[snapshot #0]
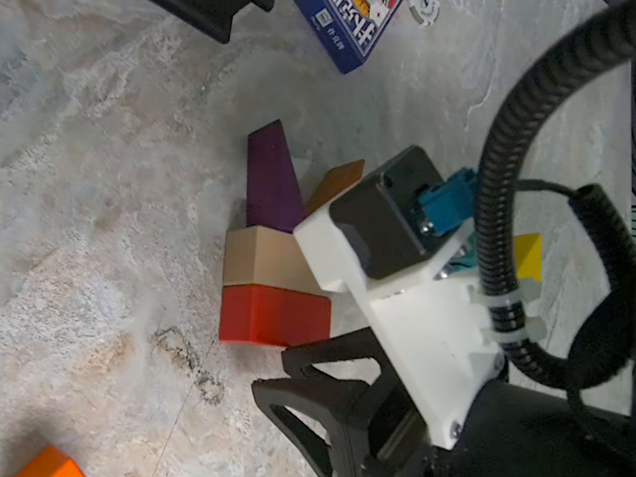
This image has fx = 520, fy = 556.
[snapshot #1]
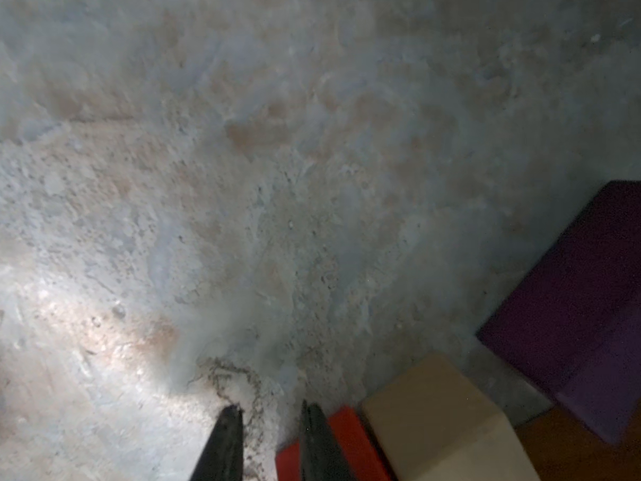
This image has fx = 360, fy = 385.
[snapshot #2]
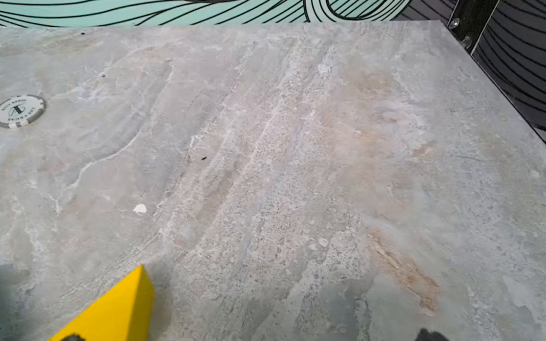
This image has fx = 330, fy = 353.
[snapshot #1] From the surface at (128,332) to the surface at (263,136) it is 6.1 cm.
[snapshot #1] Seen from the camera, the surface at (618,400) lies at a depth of 9.9 cm.
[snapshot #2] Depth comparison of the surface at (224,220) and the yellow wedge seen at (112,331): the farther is the surface at (224,220).
